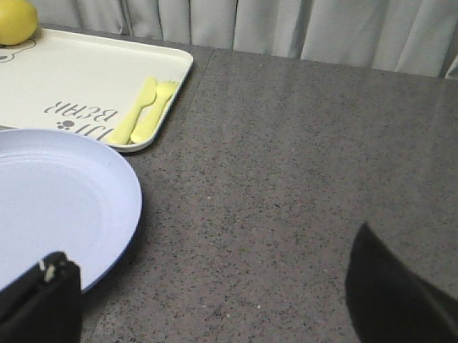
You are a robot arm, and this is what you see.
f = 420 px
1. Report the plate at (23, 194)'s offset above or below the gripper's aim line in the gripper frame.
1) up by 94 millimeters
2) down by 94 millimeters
2)
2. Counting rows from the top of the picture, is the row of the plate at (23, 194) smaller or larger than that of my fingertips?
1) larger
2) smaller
2)
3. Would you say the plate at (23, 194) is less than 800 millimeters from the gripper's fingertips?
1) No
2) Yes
2)
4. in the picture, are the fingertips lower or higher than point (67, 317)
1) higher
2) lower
1)
